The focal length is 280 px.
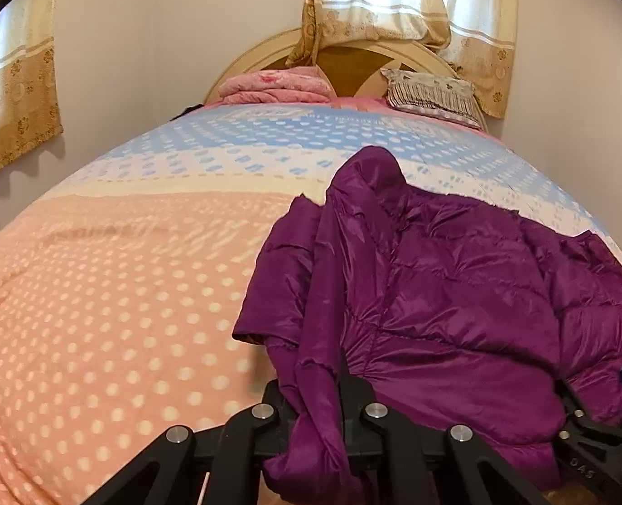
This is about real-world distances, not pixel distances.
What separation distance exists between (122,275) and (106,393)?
0.123 meters

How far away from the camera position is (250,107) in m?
1.068

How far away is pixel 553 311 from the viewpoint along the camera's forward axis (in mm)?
158

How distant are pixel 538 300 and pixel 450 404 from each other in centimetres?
12.2

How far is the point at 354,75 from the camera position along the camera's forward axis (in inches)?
58.07

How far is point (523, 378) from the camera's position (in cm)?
12.6

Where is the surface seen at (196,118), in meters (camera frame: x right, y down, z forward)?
(-0.440, -0.528, 0.935)

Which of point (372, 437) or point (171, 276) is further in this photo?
point (171, 276)

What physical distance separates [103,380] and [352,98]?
5.596 ft

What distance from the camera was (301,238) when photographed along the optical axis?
16.8 cm

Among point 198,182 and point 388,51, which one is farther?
point 388,51

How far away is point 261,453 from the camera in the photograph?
60mm

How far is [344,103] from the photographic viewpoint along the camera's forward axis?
1272 millimetres

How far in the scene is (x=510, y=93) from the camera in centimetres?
129.7

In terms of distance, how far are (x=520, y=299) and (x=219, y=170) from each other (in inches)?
17.40

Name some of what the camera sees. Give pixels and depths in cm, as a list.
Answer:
- bed [100,289]: 19.9 cm

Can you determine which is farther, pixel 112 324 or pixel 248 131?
pixel 248 131

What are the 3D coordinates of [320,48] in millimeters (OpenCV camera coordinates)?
(49, -1259, 1378)
